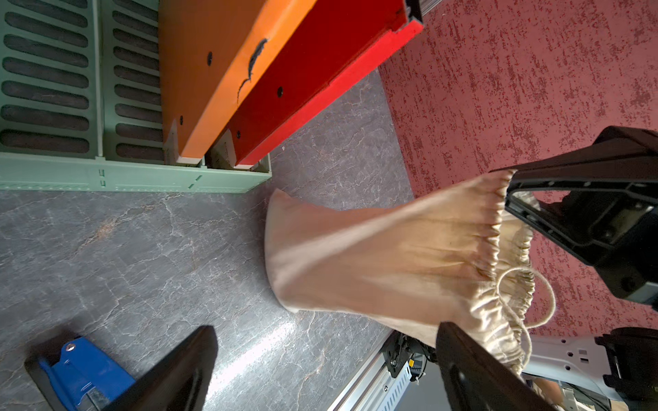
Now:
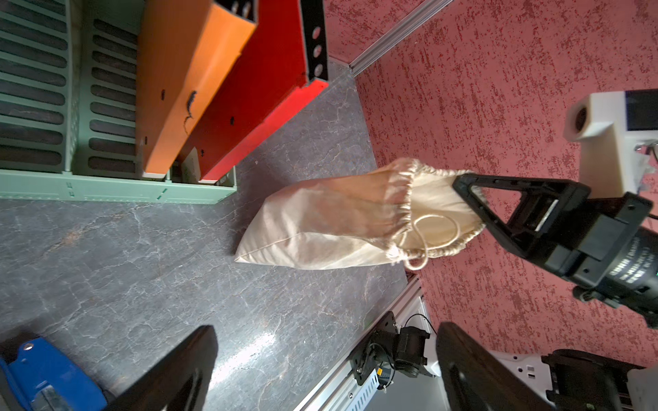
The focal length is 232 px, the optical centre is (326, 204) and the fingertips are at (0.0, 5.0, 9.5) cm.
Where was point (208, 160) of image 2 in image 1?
[245, 143]
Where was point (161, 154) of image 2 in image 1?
[202, 133]
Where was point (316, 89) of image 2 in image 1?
[406, 36]
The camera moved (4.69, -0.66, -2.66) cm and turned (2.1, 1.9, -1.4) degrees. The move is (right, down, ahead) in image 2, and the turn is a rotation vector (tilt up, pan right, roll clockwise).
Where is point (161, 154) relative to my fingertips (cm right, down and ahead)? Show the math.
In image 1: (202, 133)
Lens distortion: small
Without the rotation = (202, 133) rotated by (-2.1, -1.9, 1.4) degrees = (195, 138)
Parallax in x = 195 - 161 = 34 px
Pixels from centre = 195 - 326 = -131 px
Depth = (focal length * move right - pixels from centre * move ahead) / parallax = (232 * 4.69 - (-131) * (-2.66)) / 34 = (1088.08 - 348.46) / 34 = 739.62 / 34 = 21.8 cm
Right of the camera ≈ -15.5 cm
Down from the camera ≈ -4.4 cm
From the fingertips = (right, down, depth) - fingertips = (-15.5, -4.4, 21.8) - (0.0, 5.0, 9.5) = (-15.5, -9.4, 12.3) cm
Would closing now pinch that exact spot? no
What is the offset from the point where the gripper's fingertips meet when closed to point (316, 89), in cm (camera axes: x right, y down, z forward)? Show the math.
In image 1: (406, 36)
Lens distortion: small
Without the rotation = (406, 36) rotated by (-2.1, -1.9, 1.4) degrees = (399, 52)
Parallax in x = 399 - 316 = 83 px
Pixels from centre = 399 - 326 = 73 px
Depth = (focal length * move right - pixels from centre * move ahead) / parallax = (232 * 4.69 - 73 * (-2.66)) / 83 = (1088.08 - (-194.18)) / 83 = 1282.26 / 83 = 15.4 cm
Right of the camera ≈ -0.7 cm
Down from the camera ≈ -7.1 cm
From the fingertips = (right, down, depth) - fingertips = (-0.7, -7.1, 15.4) - (0.0, 5.0, 9.5) = (-0.7, -12.1, 5.9) cm
Would closing now pinch that exact spot? no
